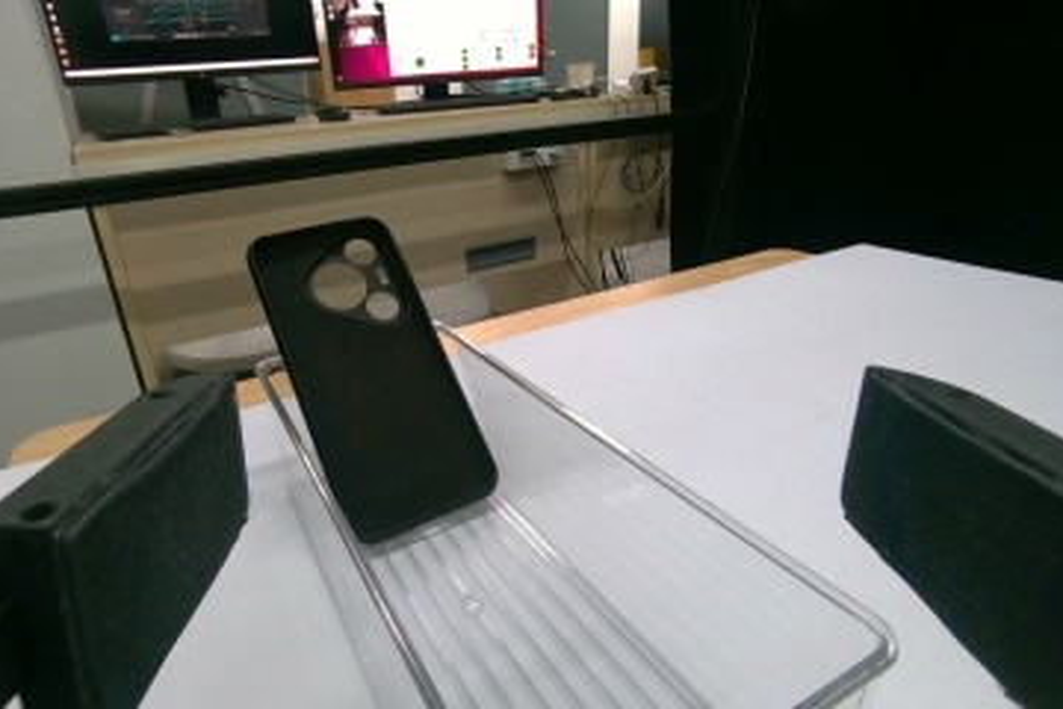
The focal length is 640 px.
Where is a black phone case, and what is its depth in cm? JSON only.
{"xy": [373, 379], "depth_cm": 31.9}
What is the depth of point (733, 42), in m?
1.40
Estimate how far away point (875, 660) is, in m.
0.14
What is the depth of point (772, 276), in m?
0.61
